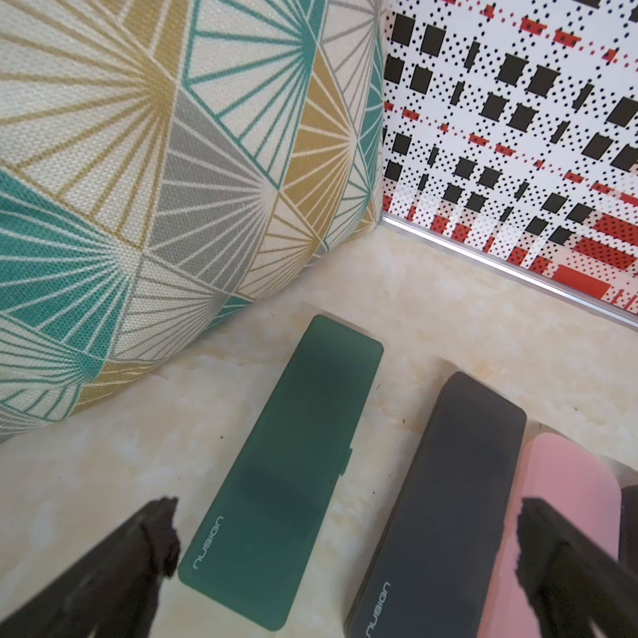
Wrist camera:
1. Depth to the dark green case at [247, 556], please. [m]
0.213 metres.
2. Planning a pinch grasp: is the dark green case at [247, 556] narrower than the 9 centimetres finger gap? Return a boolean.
True
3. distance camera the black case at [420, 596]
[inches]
8.5 inches.
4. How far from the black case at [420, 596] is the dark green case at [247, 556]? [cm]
10.6 centimetres.
